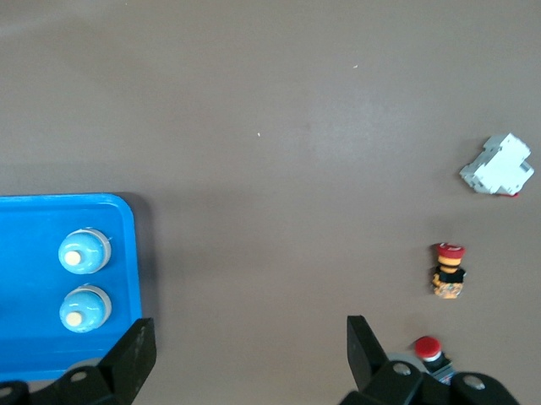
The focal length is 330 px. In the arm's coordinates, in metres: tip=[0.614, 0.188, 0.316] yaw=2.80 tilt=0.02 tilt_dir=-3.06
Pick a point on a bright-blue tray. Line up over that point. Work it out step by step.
Bright-blue tray: at (34, 219)
Spot straight below the gripper: (258, 221)
Offset right in the image ≈ -0.319 m
Offset up in the image ≈ 0.009 m
Image right, in the arm's axes = (cos(yaw), sin(yaw)) = (cos(2.80), sin(2.80)) = (-0.942, 0.335)
Image up, in the arm's axes = (-sin(yaw), cos(yaw)) = (-0.335, -0.942)
Move = offset right × image right + offset up × image up = -0.319 × (-0.942, 0.335) + 0.009 × (-0.335, -0.942) = (0.297, -0.115) m
New position = tip + move = (0.614, 0.188) + (0.297, -0.115) = (0.911, 0.073) m
Length of the move = √(0.297² + (-0.115)²) = 0.318 m
Already lined up (within 0.02 m)? 0.318 ≥ 0.02, so no
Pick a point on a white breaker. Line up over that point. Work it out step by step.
White breaker: at (499, 166)
Spot straight below the gripper: (258, 221)
Offset right in the image ≈ 0.336 m
Offset up in the image ≈ 0.078 m
Image right, in the arm's axes = (cos(yaw), sin(yaw)) = (cos(2.80), sin(2.80)) = (-0.942, 0.335)
Image up, in the arm's axes = (-sin(yaw), cos(yaw)) = (-0.335, -0.942)
Move = offset right × image right + offset up × image up = 0.336 × (-0.942, 0.335) + 0.078 × (-0.335, -0.942) = (-0.343, 0.039) m
New position = tip + move = (0.614, 0.188) + (-0.343, 0.039) = (0.271, 0.227) m
Length of the move = √((-0.343)² + 0.039²) = 0.345 m
Already lined up (within 0.02 m)? 0.345 ≥ 0.02, so no
